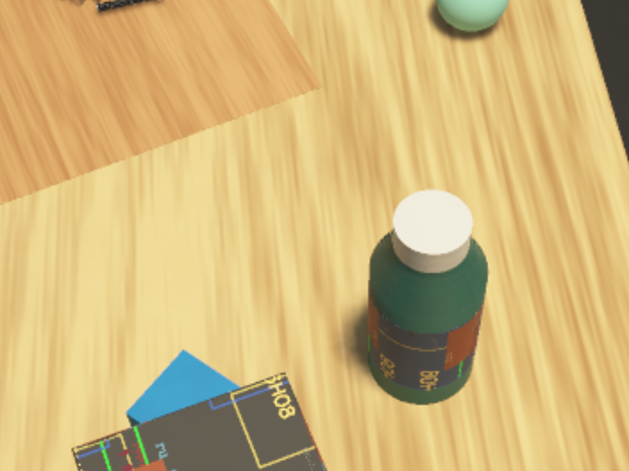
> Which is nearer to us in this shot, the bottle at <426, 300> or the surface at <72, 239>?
bottle at <426, 300>
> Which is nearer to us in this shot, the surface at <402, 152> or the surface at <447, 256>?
surface at <447, 256>
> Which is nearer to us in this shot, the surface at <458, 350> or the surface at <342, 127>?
surface at <458, 350>
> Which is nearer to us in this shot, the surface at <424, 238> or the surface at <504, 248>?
surface at <424, 238>
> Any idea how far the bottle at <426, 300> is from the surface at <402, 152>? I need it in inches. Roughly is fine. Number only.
6
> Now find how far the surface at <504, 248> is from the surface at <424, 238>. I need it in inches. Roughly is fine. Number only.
5
